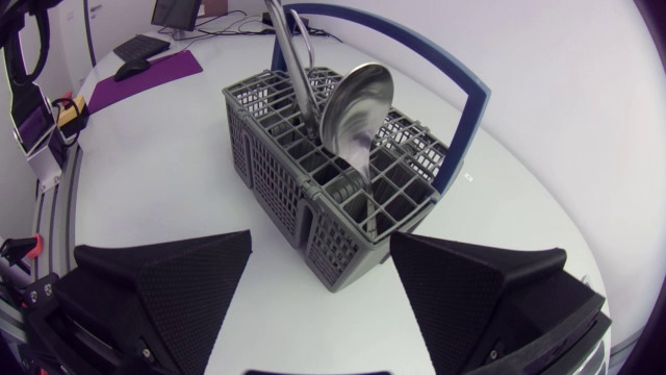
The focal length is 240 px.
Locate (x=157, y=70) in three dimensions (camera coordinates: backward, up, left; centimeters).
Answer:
(-50.6, 30.2, 47.5)

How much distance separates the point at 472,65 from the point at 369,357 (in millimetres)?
689

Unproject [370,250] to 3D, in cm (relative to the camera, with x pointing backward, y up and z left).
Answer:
(-13.1, -4.4, -2.8)

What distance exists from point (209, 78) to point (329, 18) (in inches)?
24.96

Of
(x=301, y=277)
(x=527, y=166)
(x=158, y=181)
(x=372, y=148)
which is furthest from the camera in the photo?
(x=527, y=166)

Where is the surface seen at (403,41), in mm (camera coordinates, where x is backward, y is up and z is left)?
(-127, 86, -51)

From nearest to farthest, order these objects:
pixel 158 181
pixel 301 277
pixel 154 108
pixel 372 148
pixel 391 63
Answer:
pixel 372 148
pixel 301 277
pixel 158 181
pixel 154 108
pixel 391 63

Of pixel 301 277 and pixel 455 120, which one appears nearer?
pixel 301 277

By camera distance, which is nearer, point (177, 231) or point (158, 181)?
point (177, 231)

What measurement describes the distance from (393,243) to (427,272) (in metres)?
0.03

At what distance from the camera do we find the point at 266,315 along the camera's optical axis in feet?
0.63

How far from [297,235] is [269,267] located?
5.1 cm

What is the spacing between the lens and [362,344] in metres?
0.18

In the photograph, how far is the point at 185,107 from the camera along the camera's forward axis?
39.6 cm

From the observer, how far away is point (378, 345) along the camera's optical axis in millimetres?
184

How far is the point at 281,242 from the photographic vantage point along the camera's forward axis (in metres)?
0.25

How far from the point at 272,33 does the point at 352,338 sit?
98.7 centimetres

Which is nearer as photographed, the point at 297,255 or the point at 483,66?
the point at 297,255

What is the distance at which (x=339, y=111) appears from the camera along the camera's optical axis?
97 millimetres

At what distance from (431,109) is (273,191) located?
0.49 metres

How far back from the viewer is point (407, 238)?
0.290 ft

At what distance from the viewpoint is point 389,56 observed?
0.71m

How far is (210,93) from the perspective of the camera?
0.44 m
